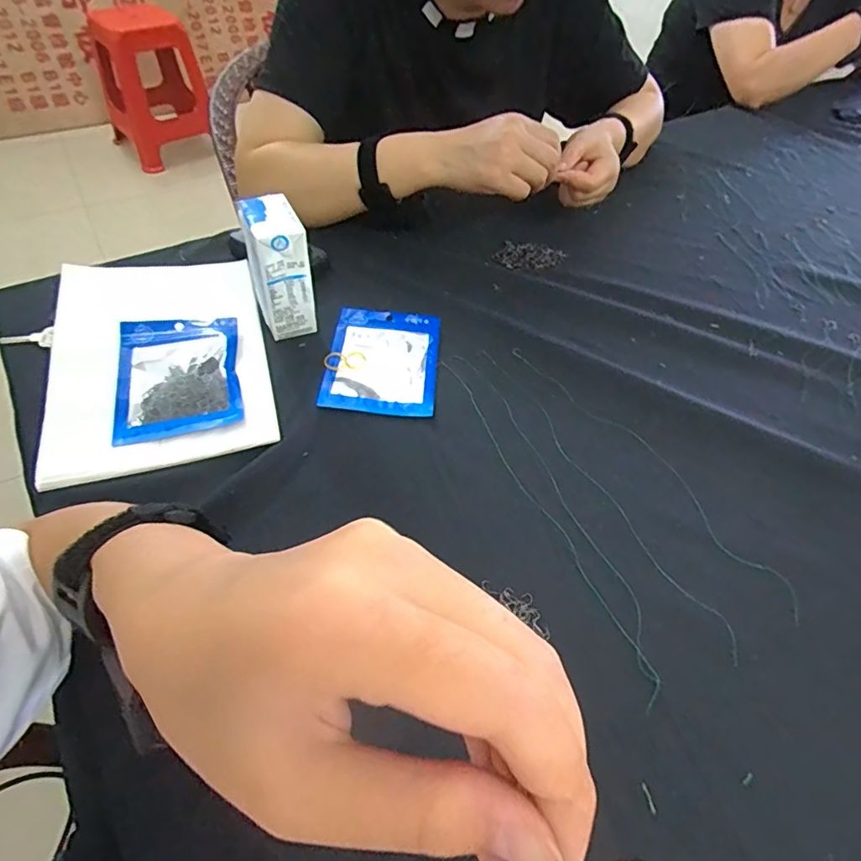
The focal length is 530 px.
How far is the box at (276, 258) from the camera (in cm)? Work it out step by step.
Edge pixels: (266, 194), (297, 337)
Real size: about 13.2 cm
Size in pixels = sqrt((297 - 266)^2 + (337 - 194)^2) = 146 px
Distance = focal length * real size / size in pixels = 530 * 13.2 / 146 = 47.9 cm
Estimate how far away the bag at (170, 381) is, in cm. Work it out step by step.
Edge pixels: (114, 401), (242, 400)
Real size: about 11.1 cm
Size in pixels = sqrt((242 - 114)^2 + (401 - 400)^2) = 128 px
Distance = focal length * real size / size in pixels = 530 * 11.1 / 128 = 46.0 cm
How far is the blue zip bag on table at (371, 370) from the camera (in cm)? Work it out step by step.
Edge pixels: (324, 363), (437, 363)
Real size: about 10.6 cm
Size in pixels = 437 - 324 = 113 px
Distance = focal length * real size / size in pixels = 530 * 10.6 / 113 = 49.7 cm
